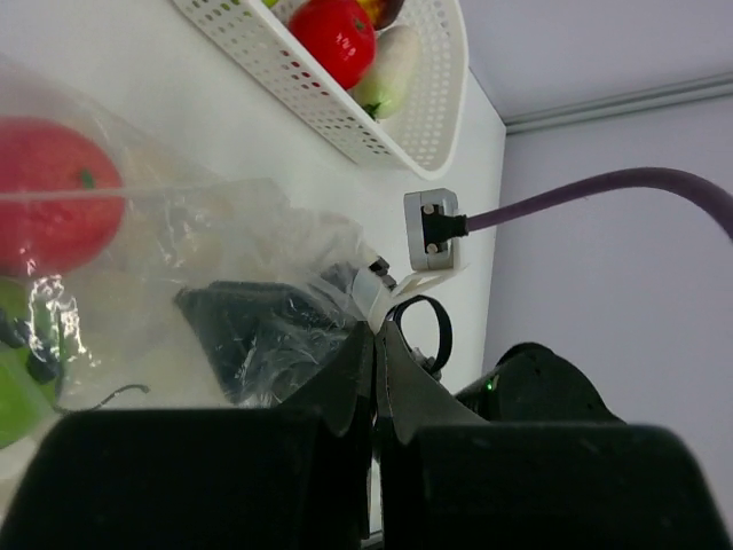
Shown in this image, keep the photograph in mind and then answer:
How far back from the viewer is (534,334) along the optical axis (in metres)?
0.798

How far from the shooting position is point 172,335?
0.302 m

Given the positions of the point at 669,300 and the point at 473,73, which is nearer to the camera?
the point at 669,300

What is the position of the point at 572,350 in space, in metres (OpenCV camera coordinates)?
(0.339, 0.126, 0.755)

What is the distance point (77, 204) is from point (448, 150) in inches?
14.37

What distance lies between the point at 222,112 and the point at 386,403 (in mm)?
335

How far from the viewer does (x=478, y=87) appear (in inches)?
30.76

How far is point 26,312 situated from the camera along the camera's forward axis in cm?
23.8

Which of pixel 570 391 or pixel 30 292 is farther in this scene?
pixel 30 292

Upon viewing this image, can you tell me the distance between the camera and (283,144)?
1.336 ft

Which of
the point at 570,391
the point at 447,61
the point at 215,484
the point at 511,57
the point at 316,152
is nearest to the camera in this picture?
the point at 215,484

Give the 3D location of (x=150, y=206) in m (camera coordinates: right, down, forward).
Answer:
(-0.150, -0.047, 0.301)

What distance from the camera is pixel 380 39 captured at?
18.92 inches

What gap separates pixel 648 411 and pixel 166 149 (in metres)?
0.732

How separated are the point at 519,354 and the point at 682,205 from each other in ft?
2.196

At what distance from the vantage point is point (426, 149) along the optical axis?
0.506 m

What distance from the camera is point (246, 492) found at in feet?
0.100

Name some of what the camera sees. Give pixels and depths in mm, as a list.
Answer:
- red ball (52, 212): 243 mm
